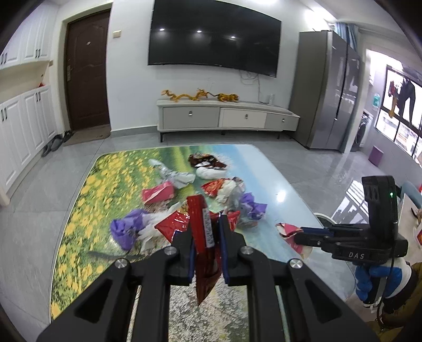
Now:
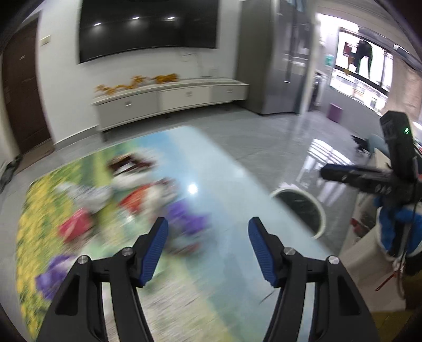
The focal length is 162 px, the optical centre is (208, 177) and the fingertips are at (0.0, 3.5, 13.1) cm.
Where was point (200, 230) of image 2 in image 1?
[260, 212]
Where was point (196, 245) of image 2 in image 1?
[255, 223]
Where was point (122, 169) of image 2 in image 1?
[203, 164]
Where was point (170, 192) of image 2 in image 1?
[238, 188]
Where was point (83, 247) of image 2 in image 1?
[165, 210]
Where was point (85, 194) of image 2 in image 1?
[173, 173]
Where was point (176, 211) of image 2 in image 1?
[244, 198]
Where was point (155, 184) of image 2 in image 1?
[229, 179]
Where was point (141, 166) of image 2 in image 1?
[216, 165]
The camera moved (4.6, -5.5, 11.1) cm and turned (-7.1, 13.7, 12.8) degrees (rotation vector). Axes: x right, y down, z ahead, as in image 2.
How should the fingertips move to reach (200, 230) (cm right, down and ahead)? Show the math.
Match in image 1: (260, 212)
Lens distortion: small
With the camera's turn undone = (260, 212) rotated by (7.1, -13.7, -12.8) degrees = (223, 183)
Parallax in y = 183 − 230 = -47 px
Pixels from centre = 183 − 177 = 6 px
Depth = (focal length × move down − pixels from centre × move ahead) ÷ parallax = (162 × (-5.5) − 6 × 11.1) ÷ (-47) = (-891 − 66.6) ÷ (-47) = -957.6 ÷ (-47) = 20.4 cm
Right of the camera ≈ -1.1 cm
Down from the camera ≈ 6.9 cm
From the fingertips = (right, down, depth) − fingertips = (-1.1, 6.9, 20.4) − (0.0, 3.5, 13.1) = (-1.1, 3.4, 7.3) cm
Would the fingertips close on that exact spot? no
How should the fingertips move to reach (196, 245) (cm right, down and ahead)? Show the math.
Match in image 1: (255, 223)
Lens distortion: small
With the camera's turn undone = (255, 223) rotated by (7.1, -13.7, -12.8) degrees = (221, 194)
Parallax in y = 194 − 245 = -51 px
Pixels from centre = 194 − 177 = 17 px
Depth = (focal length × move down − pixels from centre × move ahead) ÷ parallax = (162 × (-5.5) − 17 × 11.1) ÷ (-51) = (-891 − 188.7) ÷ (-51) = -1079.7 ÷ (-51) = 21.2 cm
Right of the camera ≈ -1.7 cm
Down from the camera ≈ 9.5 cm
From the fingertips = (right, down, depth) − fingertips = (-1.7, 9.5, 21.2) − (0.0, 3.5, 13.1) = (-1.7, 6.0, 8.1) cm
Would the fingertips close on that exact spot? no
